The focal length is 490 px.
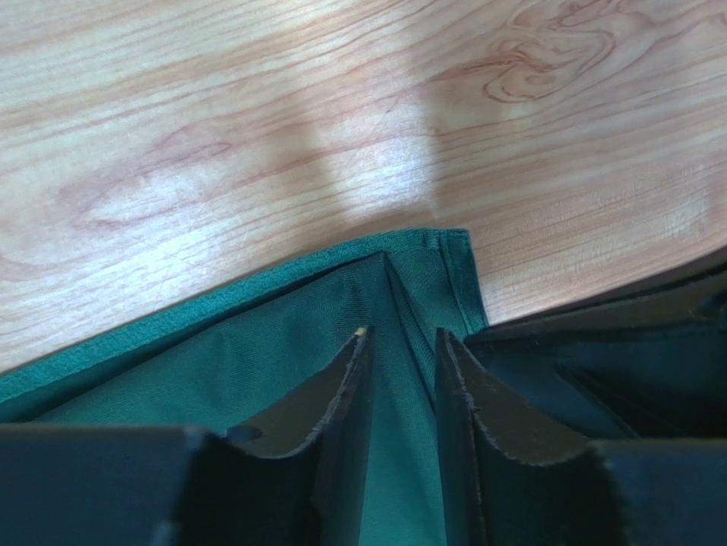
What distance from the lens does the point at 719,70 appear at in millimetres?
160

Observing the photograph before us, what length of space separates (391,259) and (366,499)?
0.100 meters

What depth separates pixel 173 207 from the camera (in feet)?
0.497

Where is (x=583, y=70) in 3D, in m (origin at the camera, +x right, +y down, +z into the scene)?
(0.072, -0.066, 0.154)

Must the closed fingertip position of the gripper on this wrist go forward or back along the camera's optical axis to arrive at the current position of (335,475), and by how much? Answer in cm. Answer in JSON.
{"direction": "back", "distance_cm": 7.1}

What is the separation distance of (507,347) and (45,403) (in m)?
0.146

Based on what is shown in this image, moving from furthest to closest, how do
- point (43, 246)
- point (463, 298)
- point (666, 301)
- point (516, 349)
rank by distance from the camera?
point (463, 298), point (43, 246), point (516, 349), point (666, 301)

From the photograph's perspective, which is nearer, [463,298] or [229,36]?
[229,36]

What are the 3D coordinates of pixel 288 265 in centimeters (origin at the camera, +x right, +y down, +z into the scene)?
(-2.3, -0.2, 16.1)

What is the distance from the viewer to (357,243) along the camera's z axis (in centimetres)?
16.2

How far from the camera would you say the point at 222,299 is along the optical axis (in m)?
0.162

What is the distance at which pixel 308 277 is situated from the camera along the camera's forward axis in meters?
0.164

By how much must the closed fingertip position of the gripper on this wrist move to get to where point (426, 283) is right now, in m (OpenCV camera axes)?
(0.009, -0.017, 0.022)

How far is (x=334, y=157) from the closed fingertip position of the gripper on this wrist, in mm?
60

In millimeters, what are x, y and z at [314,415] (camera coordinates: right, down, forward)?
(-8, 24, 83)

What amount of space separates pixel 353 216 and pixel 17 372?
0.115 metres

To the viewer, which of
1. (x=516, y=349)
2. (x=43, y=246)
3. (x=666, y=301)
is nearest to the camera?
(x=666, y=301)

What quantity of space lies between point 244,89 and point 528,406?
0.114 m

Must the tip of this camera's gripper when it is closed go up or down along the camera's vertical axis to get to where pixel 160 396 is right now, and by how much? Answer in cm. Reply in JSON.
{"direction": "down", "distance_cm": 2.0}

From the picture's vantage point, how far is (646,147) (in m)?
0.166

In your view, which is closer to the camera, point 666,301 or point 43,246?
point 666,301

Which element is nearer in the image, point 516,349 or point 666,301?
point 666,301

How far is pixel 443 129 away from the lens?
0.154 metres

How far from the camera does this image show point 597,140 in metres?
0.162

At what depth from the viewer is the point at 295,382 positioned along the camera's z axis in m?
0.172

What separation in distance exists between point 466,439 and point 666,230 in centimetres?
14.5

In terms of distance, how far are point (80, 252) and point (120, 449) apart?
137mm
